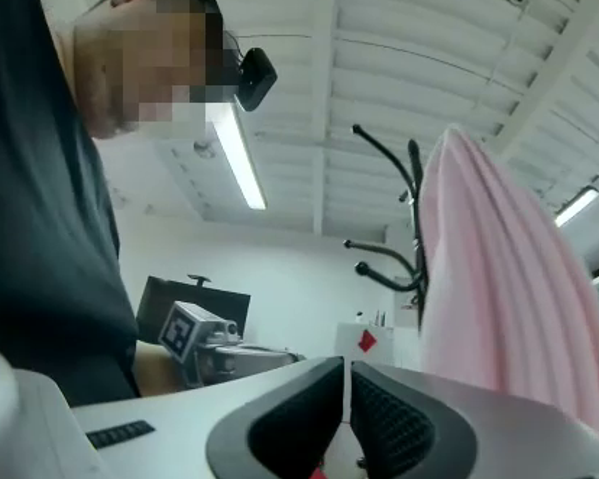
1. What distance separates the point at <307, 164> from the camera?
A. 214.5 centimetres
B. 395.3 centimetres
A
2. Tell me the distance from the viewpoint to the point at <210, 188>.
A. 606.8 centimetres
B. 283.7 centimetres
B
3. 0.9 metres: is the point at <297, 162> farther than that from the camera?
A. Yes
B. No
A
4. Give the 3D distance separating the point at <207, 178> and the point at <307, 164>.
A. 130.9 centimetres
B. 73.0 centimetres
A
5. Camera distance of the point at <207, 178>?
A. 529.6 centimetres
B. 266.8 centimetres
B
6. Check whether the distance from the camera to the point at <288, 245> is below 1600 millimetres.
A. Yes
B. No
B
